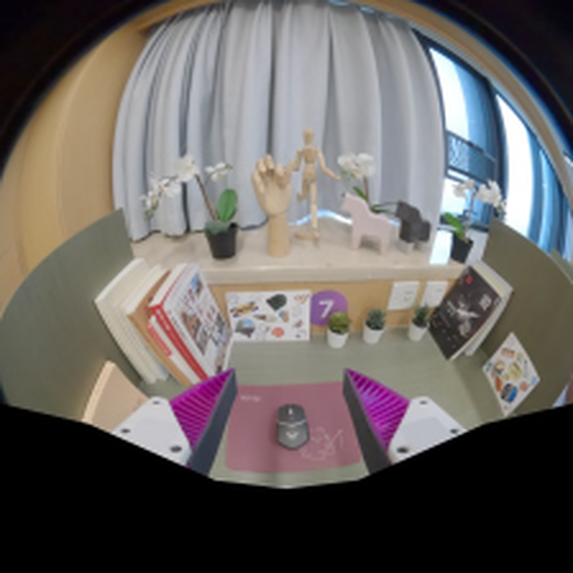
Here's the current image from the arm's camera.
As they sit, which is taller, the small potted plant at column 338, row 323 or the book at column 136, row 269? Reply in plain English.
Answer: The book is taller.
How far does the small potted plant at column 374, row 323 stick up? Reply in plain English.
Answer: I'd say 9.6 cm.
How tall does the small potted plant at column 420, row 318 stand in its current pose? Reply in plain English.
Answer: It stands 10.1 cm high.
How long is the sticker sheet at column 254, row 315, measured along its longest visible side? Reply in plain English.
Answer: Maybe 21.0 cm.
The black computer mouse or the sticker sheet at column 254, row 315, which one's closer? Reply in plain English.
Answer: The black computer mouse is nearer.
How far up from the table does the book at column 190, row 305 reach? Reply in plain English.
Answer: It stands 23.8 cm high.
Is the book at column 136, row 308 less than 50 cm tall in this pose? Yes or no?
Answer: Yes
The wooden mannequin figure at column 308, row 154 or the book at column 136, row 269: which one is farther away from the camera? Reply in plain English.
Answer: The wooden mannequin figure, it's more distant.
